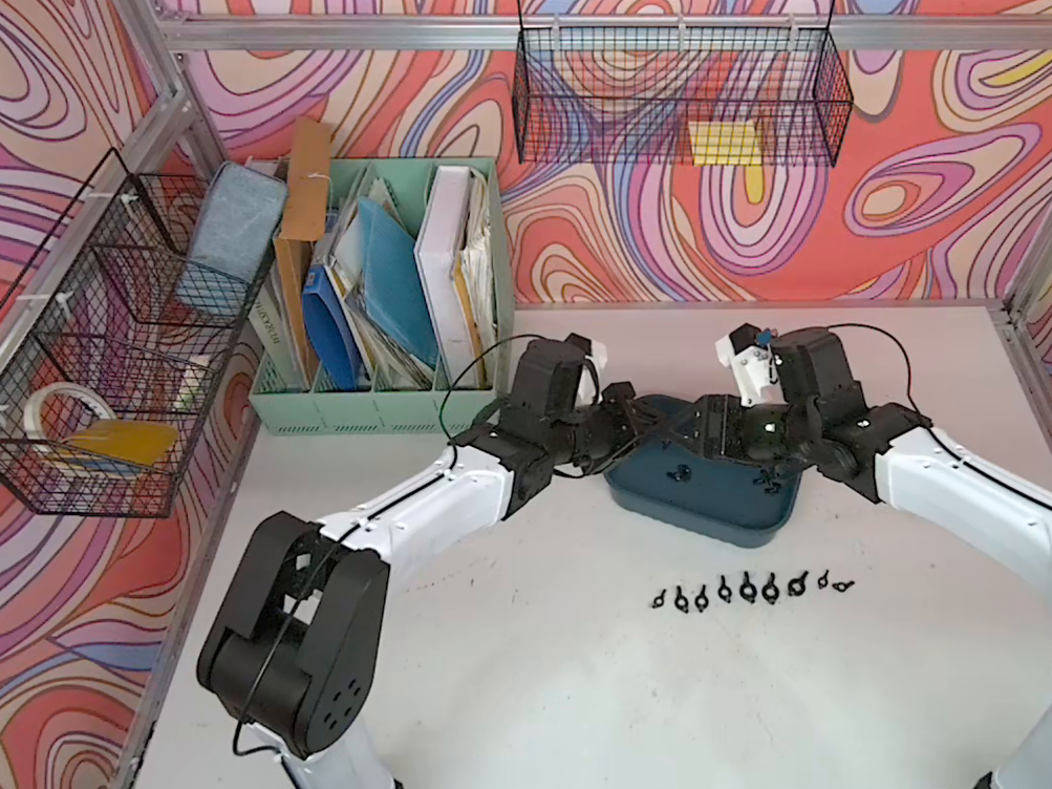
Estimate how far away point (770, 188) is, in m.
1.11
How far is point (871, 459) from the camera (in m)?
0.63
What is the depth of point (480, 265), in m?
0.94
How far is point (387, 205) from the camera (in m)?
1.04
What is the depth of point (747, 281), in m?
1.24
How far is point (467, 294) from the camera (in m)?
0.96
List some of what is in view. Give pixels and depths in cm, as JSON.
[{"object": "yellow sticky note pad", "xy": [739, 149], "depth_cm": 84.4}, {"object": "blue folder", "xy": [393, 290], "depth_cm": 96.0}, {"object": "grey blue sponge pad", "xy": [239, 216], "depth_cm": 82.4}, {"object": "green plastic file organizer", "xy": [394, 324], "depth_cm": 96.9}, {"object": "brown cardboard folder", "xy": [308, 213], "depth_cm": 87.4}]
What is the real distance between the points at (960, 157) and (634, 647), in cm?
79.1
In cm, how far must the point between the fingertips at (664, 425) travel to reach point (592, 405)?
10.4
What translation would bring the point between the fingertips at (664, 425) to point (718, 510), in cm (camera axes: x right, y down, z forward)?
7.2, 11.0, 7.3
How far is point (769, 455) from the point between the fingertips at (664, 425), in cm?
15.2
